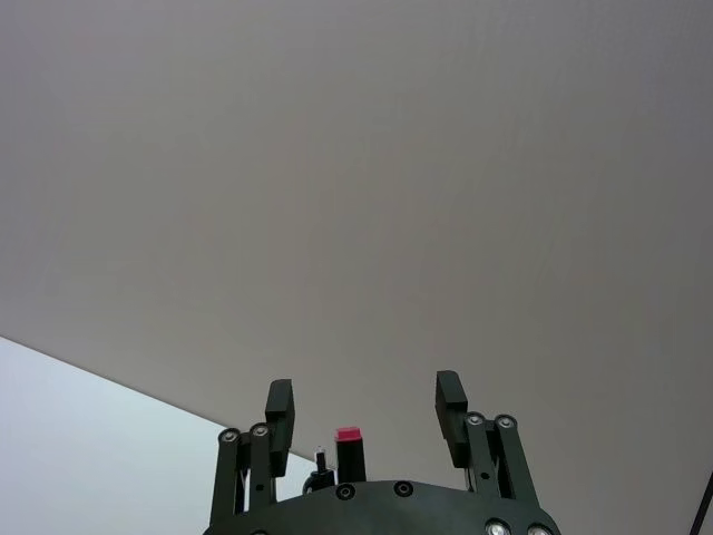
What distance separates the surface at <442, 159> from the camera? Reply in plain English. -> Approximately 0.296 m.
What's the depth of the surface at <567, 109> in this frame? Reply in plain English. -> It's 0.258 m away.
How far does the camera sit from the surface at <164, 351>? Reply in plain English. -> It's about 0.463 m away.
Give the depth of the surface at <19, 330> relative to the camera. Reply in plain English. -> I'd estimate 0.575 m.
